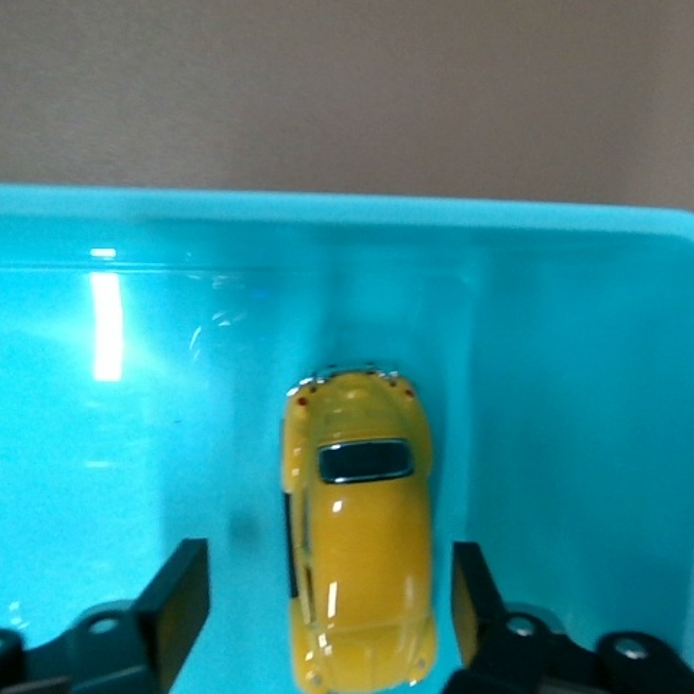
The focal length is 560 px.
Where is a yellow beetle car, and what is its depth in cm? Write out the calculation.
Pixel: (356, 461)
Edges: (288, 531), (429, 528)
Size in pixels = √((429 − 288)² + (531 − 528)²) = 141 px
Actual size ≈ 4.1 cm
Distance = focal length × actual size ÷ size in pixels = 560 × 4.1 ÷ 141 = 16.3 cm
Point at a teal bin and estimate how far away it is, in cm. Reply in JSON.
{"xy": [106, 346], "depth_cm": 16.1}
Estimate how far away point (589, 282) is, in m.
0.115
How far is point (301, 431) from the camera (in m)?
0.159
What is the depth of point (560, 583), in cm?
14.6
